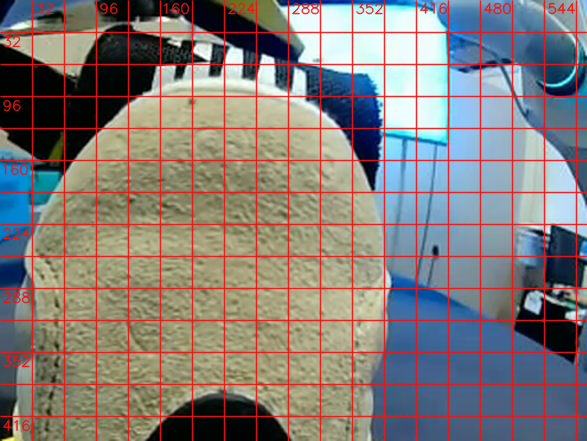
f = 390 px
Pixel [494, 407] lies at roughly 216 mm from the camera.
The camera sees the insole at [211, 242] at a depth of 64 mm.
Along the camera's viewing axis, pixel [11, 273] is 319 mm out.
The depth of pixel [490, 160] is 2566 mm.
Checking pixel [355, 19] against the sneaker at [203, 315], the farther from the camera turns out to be pixel [355, 19].
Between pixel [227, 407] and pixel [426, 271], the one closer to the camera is pixel [227, 407].
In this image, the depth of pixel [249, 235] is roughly 66 mm.
